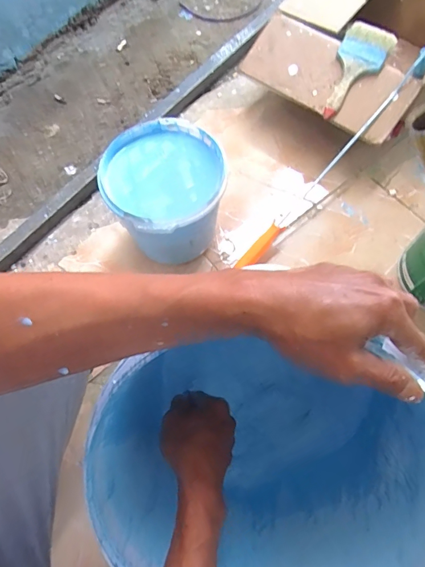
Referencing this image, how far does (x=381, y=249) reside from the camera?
82.8 centimetres

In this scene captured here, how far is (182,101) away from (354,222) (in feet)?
1.610

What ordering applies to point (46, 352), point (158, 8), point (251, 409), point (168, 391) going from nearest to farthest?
point (46, 352), point (168, 391), point (251, 409), point (158, 8)

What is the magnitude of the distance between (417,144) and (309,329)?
0.305 m

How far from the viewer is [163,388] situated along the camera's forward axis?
500 millimetres

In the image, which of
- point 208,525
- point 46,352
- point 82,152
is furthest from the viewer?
point 82,152

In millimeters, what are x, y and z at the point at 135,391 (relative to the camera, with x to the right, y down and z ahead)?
(-88, 124, 464)

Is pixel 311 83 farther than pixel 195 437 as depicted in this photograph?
Yes

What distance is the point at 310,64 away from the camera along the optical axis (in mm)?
844

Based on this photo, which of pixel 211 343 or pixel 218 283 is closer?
pixel 218 283

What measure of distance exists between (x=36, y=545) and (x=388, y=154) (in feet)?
3.090

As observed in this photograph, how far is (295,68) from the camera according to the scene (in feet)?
2.782

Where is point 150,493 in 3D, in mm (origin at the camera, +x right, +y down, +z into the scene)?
(-67, 225, 434)

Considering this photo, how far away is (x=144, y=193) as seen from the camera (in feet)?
2.154

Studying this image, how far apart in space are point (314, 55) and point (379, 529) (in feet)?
2.768

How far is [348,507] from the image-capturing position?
457 mm

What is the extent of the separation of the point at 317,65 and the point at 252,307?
30.52 inches

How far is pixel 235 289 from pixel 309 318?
50 millimetres

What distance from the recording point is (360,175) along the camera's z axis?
35.02 inches

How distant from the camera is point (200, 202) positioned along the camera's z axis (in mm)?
637

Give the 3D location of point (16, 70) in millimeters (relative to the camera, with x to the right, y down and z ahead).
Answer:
(-491, -534, 1017)

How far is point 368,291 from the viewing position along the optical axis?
269mm

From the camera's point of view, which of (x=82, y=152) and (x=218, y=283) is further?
(x=82, y=152)
